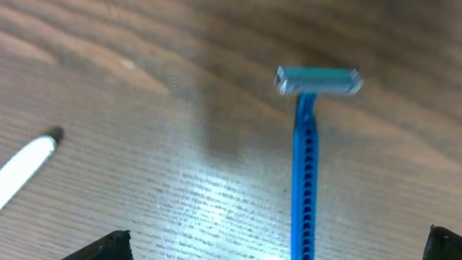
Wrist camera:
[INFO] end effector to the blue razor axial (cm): 6
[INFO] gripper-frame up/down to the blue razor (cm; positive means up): 3
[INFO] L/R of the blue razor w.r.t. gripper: right
